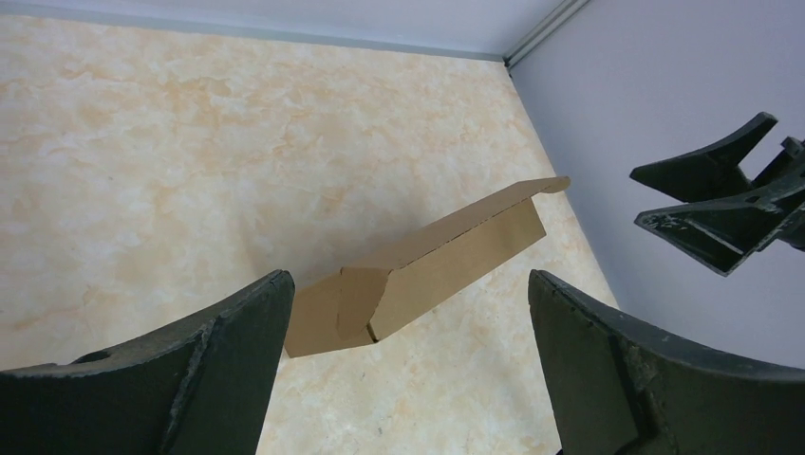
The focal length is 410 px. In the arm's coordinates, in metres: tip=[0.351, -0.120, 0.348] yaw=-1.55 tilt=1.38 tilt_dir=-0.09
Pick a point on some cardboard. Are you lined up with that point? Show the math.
Cardboard: at (370, 299)
Going straight down, the gripper lands at: (238, 382)
Gap right in the picture ≈ 0.039 m
Gap up in the picture ≈ 0.032 m
Picture right, in the arm's axes = (cos(yaw), sin(yaw)) = (cos(-1.55), sin(-1.55)) = (0.021, -1.000)
Picture up, in the arm's axes = (-sin(yaw), cos(yaw)) = (1.000, 0.021)
Move = gap right × picture right + gap up × picture up = 0.039 × (0.021, -1.000) + 0.032 × (1.000, 0.021) = (0.033, -0.038) m
Target = tip + move = (0.351, -0.120) + (0.033, -0.038) = (0.384, -0.158) m
Distance to move = √(0.033² + (-0.038)²) = 0.050 m
Lined up (within 0.02 m)? 0.050 ≥ 0.02, so no
